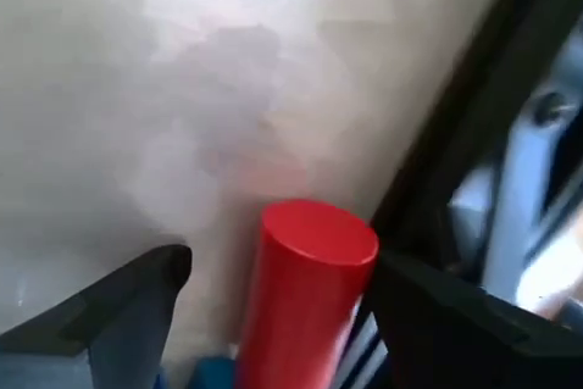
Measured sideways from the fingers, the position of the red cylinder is 0.006 meters to the right.
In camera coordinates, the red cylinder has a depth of 0.092 meters.
